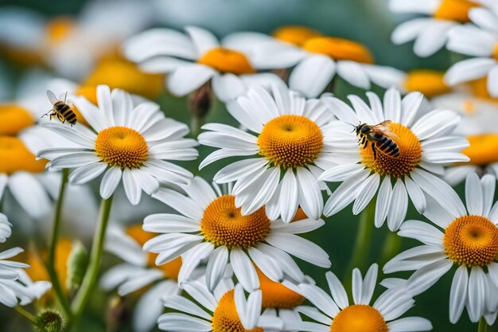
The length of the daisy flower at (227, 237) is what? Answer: Around 1.9 in
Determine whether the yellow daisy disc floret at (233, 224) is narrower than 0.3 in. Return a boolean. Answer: False
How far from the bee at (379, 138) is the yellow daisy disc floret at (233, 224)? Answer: Around 1.7 in
